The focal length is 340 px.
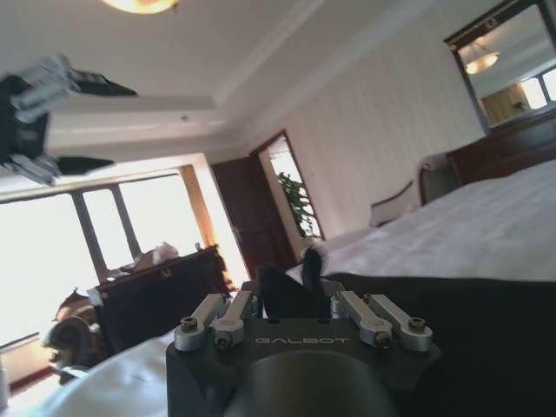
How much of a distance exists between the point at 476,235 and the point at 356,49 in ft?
12.51

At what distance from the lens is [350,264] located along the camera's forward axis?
27.70 inches

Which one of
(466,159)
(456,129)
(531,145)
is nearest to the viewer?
(531,145)

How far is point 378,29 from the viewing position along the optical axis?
141.48 inches

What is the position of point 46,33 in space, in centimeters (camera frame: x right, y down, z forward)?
(-159.5, -124.7, 236.1)

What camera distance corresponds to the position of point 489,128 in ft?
10.07

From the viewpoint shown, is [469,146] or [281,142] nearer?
[469,146]

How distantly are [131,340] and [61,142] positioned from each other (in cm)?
244.3

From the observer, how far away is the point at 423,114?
3512 mm

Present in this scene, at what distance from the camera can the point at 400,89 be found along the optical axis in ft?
11.89

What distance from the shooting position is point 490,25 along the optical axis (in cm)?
290.0

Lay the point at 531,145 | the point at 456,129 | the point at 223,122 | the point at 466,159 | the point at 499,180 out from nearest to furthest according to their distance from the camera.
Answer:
1. the point at 499,180
2. the point at 531,145
3. the point at 466,159
4. the point at 456,129
5. the point at 223,122

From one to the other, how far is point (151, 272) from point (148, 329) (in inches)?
19.11

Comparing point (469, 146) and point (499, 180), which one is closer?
point (499, 180)

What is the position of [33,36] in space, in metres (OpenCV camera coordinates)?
(-1.675, -1.221, 2.347)

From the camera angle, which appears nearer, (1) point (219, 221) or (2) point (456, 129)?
(2) point (456, 129)

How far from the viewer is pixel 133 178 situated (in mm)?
5348

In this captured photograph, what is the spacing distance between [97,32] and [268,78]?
1.97 m

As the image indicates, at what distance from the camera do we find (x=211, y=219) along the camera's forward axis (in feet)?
17.74

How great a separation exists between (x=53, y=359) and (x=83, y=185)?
2396mm

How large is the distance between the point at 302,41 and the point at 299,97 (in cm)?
114.1

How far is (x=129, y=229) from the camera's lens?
16.728 feet

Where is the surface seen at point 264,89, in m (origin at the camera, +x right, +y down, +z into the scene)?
(-0.123, -1.535, 4.292)
